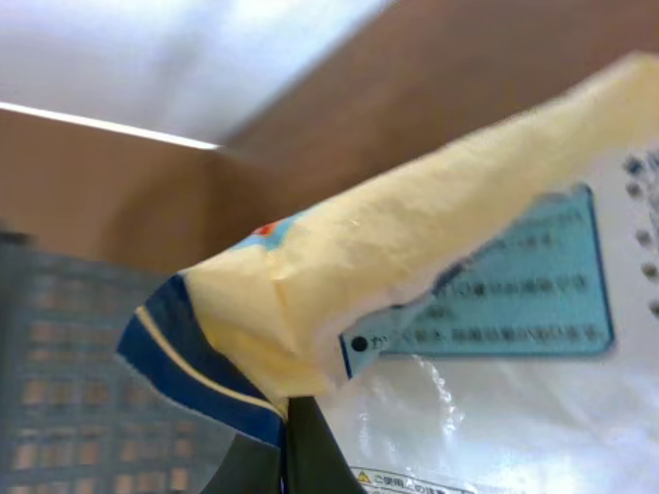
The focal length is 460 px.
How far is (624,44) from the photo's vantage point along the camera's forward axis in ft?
0.78

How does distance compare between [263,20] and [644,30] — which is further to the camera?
[263,20]

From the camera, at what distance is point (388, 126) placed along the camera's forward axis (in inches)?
15.63

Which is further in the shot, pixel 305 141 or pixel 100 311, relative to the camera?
pixel 305 141

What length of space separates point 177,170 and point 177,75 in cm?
17.1

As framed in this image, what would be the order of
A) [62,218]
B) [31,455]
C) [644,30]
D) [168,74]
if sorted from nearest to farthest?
[644,30]
[31,455]
[168,74]
[62,218]

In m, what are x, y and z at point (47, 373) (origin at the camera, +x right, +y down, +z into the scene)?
(-0.204, 0.091, 0.313)

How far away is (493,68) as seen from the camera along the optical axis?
0.31 meters

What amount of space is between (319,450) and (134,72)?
0.56 metres

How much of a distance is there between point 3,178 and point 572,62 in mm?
610

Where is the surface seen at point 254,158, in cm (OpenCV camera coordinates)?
(-11.1, -13.0, 66.6)

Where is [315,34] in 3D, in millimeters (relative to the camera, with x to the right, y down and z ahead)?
(-15, -217, 467)

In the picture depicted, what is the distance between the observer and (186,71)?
0.52 metres

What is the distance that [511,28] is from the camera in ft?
0.98

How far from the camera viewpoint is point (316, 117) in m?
0.52

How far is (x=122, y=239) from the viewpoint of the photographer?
23.72 inches

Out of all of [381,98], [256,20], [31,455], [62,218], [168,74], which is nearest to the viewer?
[31,455]

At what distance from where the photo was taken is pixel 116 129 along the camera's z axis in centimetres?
63.5

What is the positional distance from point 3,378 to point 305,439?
1.039 feet

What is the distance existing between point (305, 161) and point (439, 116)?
21.4 cm

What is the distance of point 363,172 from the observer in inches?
16.61

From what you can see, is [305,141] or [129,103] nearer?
[305,141]

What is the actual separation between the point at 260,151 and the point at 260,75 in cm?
13.7
